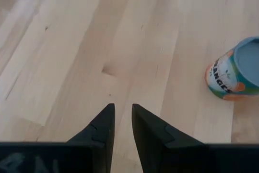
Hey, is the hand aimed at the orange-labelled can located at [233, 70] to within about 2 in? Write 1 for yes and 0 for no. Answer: 0
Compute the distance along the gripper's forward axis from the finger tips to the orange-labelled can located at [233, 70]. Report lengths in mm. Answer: 73 mm more.
